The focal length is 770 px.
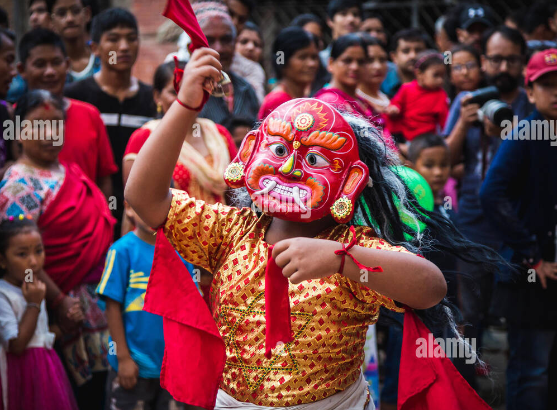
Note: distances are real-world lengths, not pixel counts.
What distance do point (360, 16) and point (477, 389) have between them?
3.46 metres

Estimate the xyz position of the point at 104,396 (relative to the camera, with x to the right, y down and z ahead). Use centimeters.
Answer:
(-94, 103, 412)

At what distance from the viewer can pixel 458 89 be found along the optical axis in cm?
599

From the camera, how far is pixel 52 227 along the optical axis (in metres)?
3.96

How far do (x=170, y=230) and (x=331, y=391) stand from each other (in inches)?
27.1

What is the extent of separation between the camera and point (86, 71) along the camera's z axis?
5.41 meters

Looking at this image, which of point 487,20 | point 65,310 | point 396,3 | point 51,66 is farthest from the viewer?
point 396,3

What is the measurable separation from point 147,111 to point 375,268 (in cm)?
305

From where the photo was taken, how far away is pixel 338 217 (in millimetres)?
2226

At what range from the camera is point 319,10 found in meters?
10.1

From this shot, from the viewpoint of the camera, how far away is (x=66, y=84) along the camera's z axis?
5.09 meters

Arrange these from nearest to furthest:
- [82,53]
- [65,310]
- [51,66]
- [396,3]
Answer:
[65,310]
[51,66]
[82,53]
[396,3]

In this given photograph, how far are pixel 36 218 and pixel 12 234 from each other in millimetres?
222

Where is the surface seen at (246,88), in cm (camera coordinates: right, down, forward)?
(-21, -78, 516)

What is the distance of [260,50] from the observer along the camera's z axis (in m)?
6.23

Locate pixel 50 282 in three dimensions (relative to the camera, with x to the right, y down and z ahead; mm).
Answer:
(-1148, 389, 3855)

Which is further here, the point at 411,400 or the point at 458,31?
the point at 458,31

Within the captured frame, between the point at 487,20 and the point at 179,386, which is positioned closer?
the point at 179,386

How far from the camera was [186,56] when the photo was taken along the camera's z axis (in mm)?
5169

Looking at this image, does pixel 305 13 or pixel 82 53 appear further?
pixel 305 13

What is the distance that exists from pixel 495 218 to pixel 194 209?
214 centimetres

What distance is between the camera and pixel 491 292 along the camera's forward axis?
4758 mm

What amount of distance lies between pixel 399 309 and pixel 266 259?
43cm
